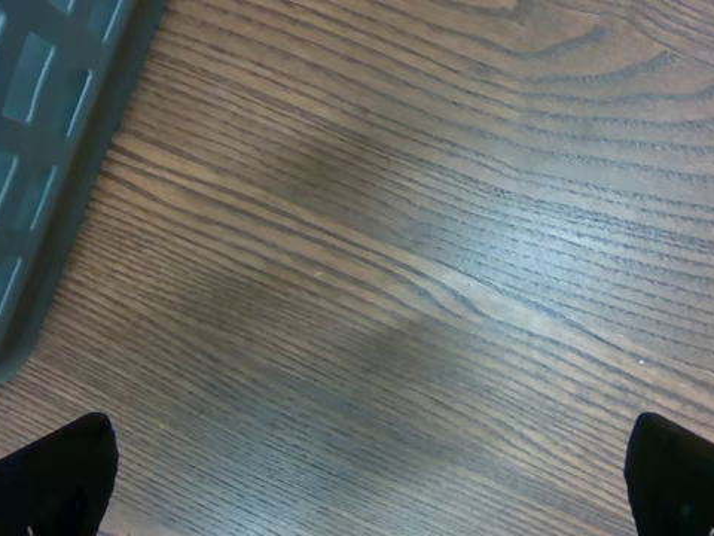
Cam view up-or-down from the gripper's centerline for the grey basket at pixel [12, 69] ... up
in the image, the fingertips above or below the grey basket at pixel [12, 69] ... below
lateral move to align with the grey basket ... left by 3.9 inches
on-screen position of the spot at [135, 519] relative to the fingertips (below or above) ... below
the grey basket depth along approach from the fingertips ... 3.0 inches
